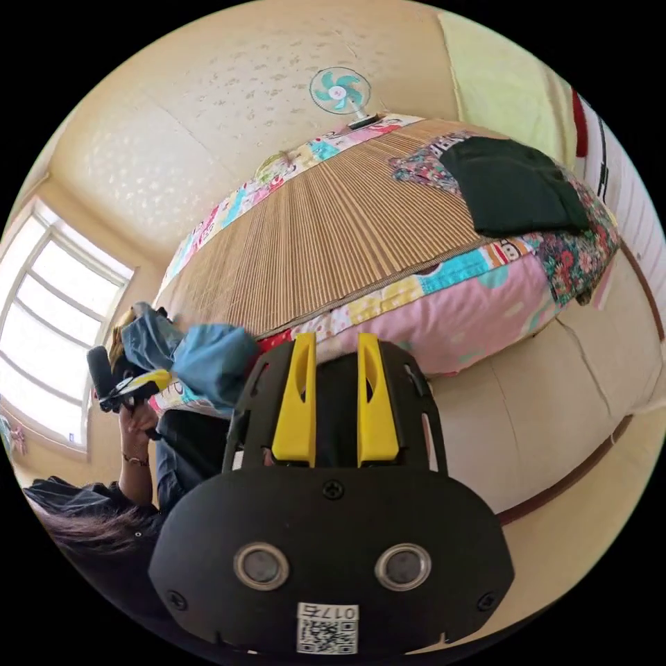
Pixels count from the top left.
[request] At what distance from the camera does pixel [495, 374] appear? Reply in plain English.
[reply] Depth: 727 mm.
[request] Looking at this photo, would you say pixel [386, 268] is nearer to the camera than pixel [204, 287]? True or false?
[reply] true
[request] Distance of pixel [385, 280] from the lens? Reply in plain English.
[reply] I'd say 289 mm.
[request] From where this photo was taken, how far away is pixel [464, 213]? Reply in plain English.
[reply] Roughly 261 mm from the viewpoint.
[request] How much farther off is pixel [211, 245] than pixel [331, 363]? Reply in plain English.
[reply] Something like 539 mm.
